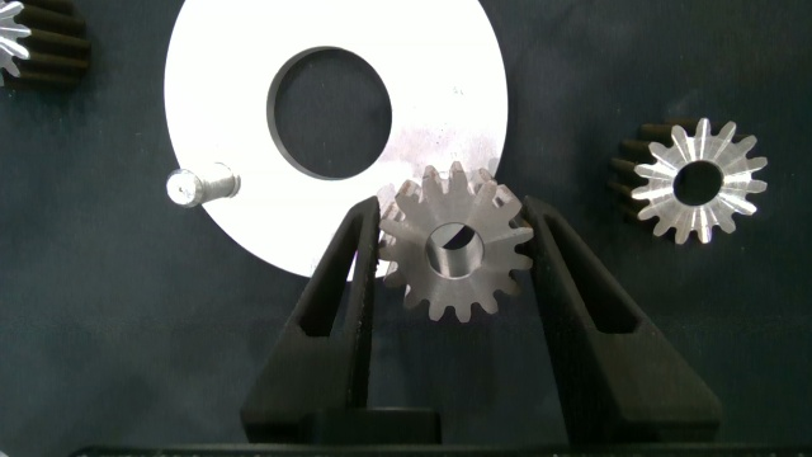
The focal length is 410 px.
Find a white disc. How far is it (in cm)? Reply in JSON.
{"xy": [424, 39], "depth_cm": 15.0}
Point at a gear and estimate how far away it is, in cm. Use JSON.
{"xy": [461, 272], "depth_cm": 11.2}
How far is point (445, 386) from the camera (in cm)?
19.3
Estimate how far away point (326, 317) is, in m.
0.089
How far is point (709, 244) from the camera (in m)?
0.163
